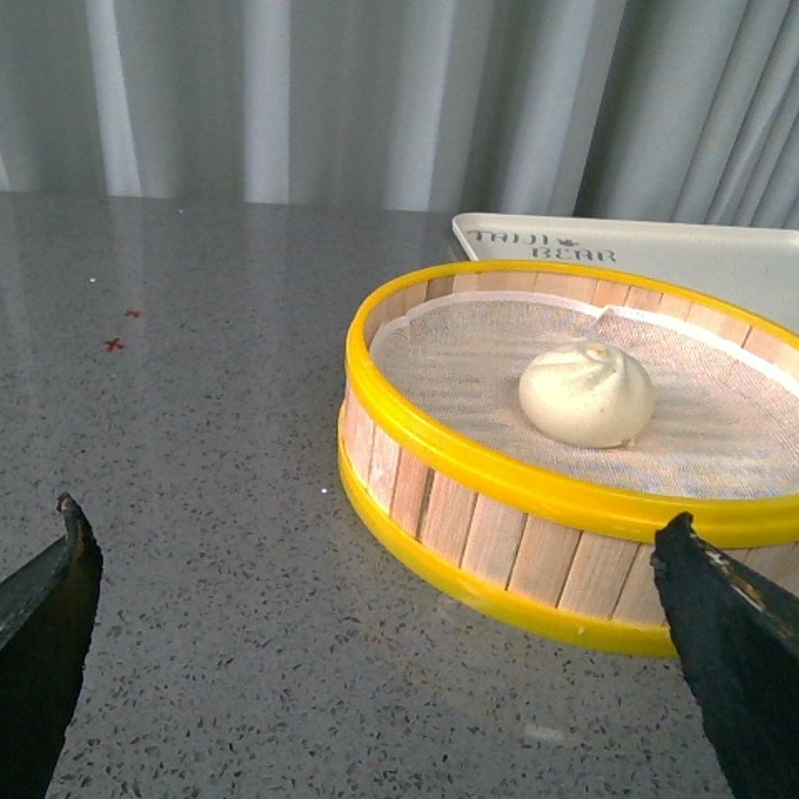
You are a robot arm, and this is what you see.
Q1. Is the yellow-rimmed wooden steamer basket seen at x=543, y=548 on the gripper's right or left side?
A1. right

Q2. If we only count the gripper's forward direction, how far is the yellow-rimmed wooden steamer basket from the fingertips (centimeters)? Just the number.
A2. 9.2

